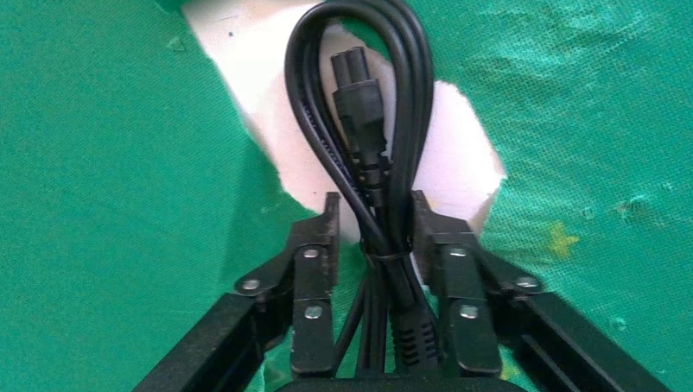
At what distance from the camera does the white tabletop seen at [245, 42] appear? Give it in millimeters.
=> Approx. 171 mm
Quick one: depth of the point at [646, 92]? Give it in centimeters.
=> Approx. 14.1 cm
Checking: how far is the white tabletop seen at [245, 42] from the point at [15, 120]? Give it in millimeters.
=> Approx. 150 mm
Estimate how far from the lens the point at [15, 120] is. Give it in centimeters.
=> Approx. 21.4 cm
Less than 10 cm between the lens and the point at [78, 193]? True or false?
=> False
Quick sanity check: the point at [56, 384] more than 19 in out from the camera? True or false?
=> False
